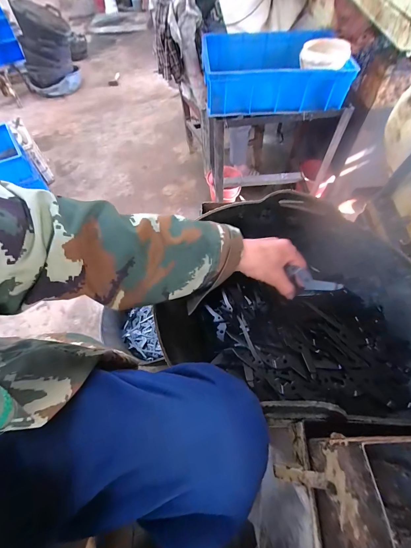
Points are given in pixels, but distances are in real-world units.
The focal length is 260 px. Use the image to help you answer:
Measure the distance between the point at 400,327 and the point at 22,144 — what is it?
2.392 metres

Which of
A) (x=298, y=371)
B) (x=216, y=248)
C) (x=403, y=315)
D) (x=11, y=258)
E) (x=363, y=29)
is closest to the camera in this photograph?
(x=11, y=258)

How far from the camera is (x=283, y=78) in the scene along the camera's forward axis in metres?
0.938

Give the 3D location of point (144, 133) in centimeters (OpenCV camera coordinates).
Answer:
(-53.7, -123.8, 232.5)

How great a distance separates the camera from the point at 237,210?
477mm

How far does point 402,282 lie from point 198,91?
1.389m

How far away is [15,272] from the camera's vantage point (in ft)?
0.772

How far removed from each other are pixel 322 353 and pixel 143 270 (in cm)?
31.3

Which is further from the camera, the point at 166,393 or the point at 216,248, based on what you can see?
the point at 216,248

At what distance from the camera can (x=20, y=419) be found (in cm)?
19.1

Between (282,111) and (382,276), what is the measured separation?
845 mm

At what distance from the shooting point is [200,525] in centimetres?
22.3

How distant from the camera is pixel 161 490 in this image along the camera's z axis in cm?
20.4

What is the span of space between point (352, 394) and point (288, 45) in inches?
53.86

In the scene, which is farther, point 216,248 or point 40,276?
point 216,248

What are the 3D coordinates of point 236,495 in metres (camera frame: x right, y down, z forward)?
(0.025, 0.179, 0.213)

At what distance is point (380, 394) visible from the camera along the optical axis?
407mm

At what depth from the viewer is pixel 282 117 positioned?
1070mm

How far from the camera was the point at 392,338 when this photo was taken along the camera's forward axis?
0.481 m

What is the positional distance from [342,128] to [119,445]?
4.313 ft

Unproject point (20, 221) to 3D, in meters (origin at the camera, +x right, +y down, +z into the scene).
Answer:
(-0.164, -0.047, 0.235)

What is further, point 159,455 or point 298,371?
point 298,371

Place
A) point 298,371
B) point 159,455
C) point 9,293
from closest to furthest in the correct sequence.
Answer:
point 159,455, point 9,293, point 298,371
